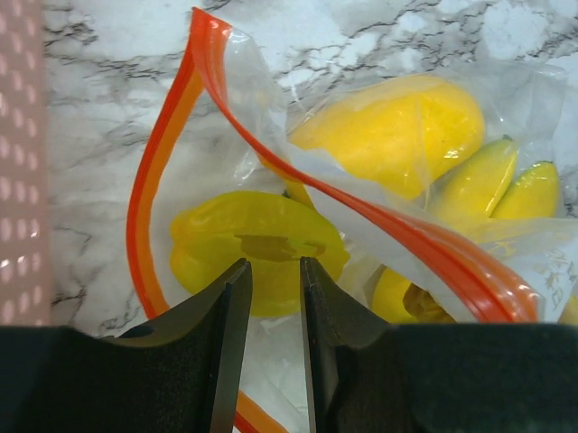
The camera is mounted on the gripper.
Operator: i need the depth for the spot at pixel (330,254)
Robot: about 0.176 m
Operator: Judge whether the spot at pixel (530,96) lies more than 0.1 m away from the camera.
Robot: yes
Operator: Give me the range from the camera to the spot at pixel (321,127).
Robot: about 0.181 m
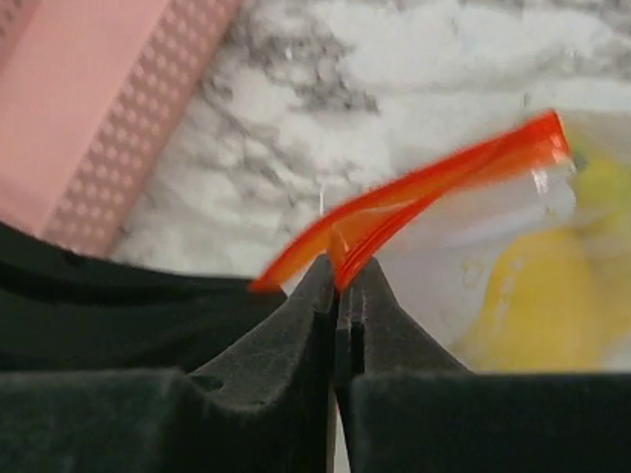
Operator: i need the depth for the spot at pixel (538,250)
Robot: about 0.374 m
Operator: Judge whether the spot at pixel (325,339) lies more than 0.05 m away from the camera.
Robot: yes
Operator: Give me the range from the camera to the spot at pixel (178,190).
Robot: about 0.479 m
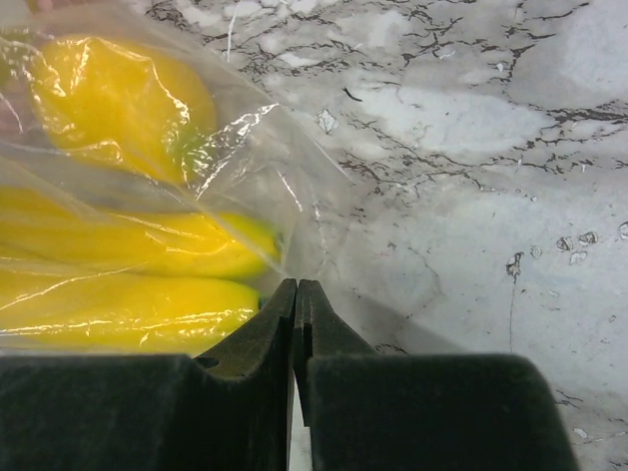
Operator: i need the depth for the spot at pixel (181,143)
Robot: about 0.177 m
Operator: Judge whether the spot at pixel (518,57) lies more than 0.1 m away from the camera.
Robot: yes
Operator: Give me the range from the camera to the spot at pixel (595,410).
Robot: about 0.126 m
